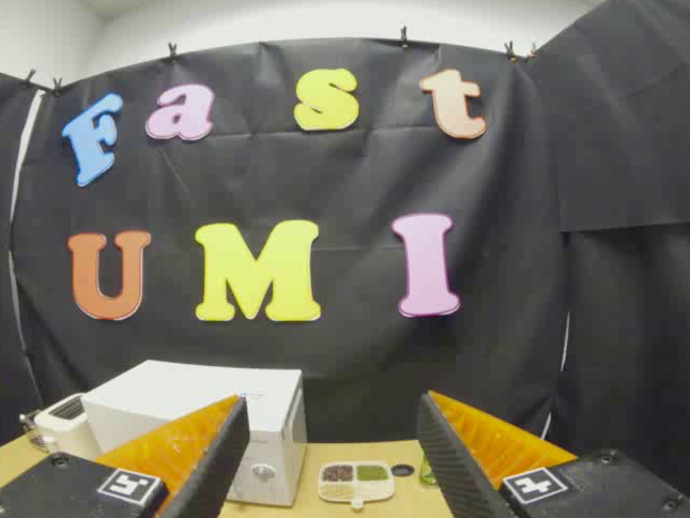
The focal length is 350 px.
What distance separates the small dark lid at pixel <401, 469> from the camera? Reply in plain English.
63.5 cm.
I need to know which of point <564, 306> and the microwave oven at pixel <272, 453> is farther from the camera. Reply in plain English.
Point <564, 306> sits farther back.
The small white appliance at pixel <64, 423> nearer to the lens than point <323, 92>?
Yes.
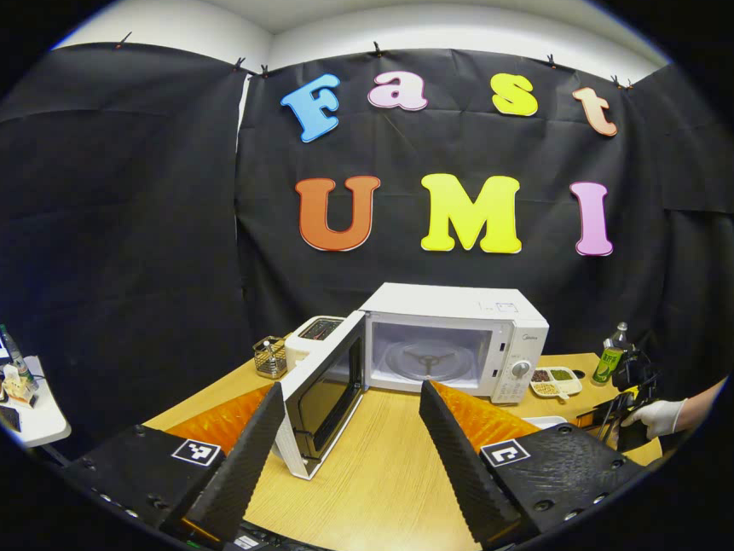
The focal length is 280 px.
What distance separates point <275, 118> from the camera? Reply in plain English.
85.8 cm.
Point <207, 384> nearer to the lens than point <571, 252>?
No.
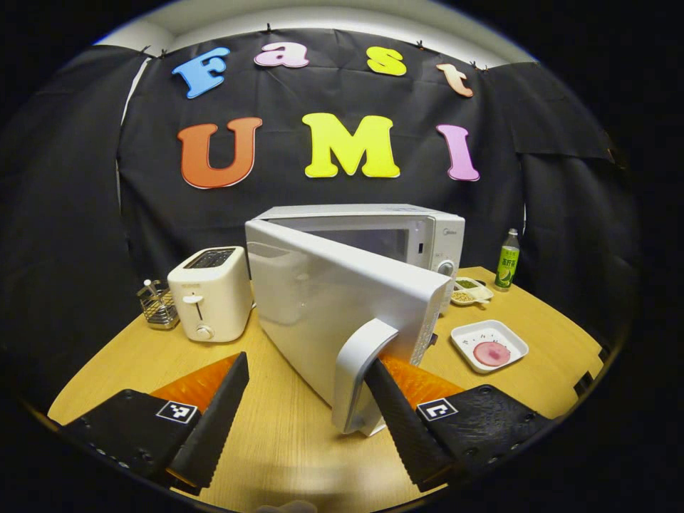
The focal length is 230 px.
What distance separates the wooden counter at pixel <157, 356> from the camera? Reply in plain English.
26.6 cm.
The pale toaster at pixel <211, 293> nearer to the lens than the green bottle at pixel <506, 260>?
Yes.
